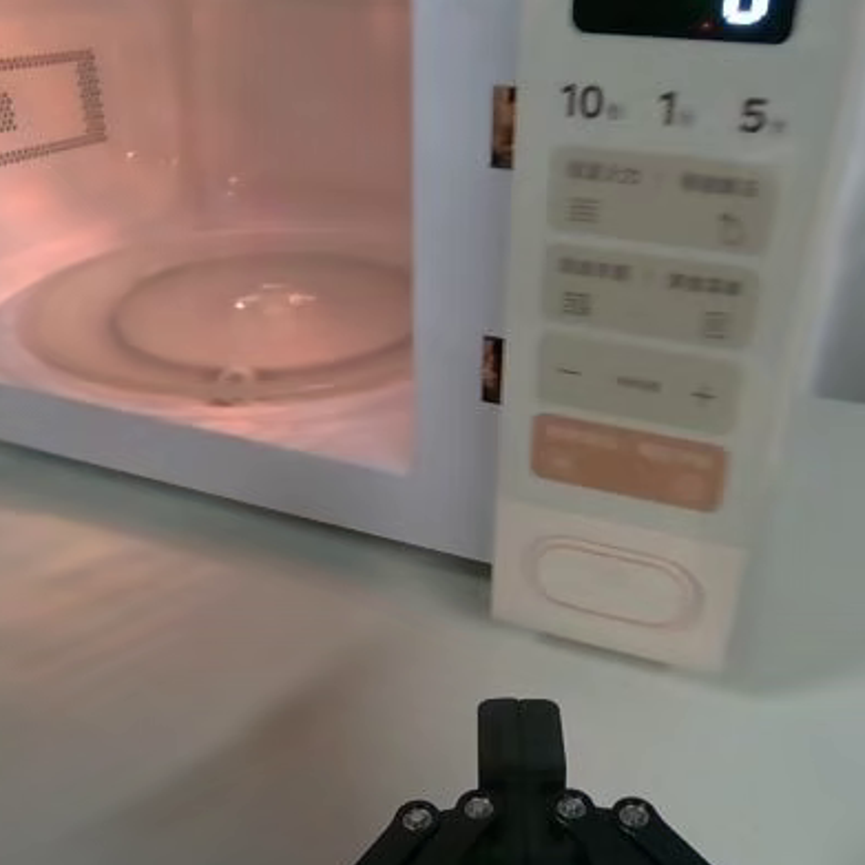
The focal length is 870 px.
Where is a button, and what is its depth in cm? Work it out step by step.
Position in the image: (613, 582)
Opposite edges: (534, 565), (700, 602)
Apparent size = √((700 - 534)² + (602 - 565)²) = 170 px
Real size ≈ 5.5 cm
Depth = focal length × real size / apparent size = 870 × 5.5 / 170 = 28.1 cm
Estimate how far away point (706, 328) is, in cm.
23.6
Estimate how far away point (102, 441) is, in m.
0.371
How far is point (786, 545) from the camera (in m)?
0.377
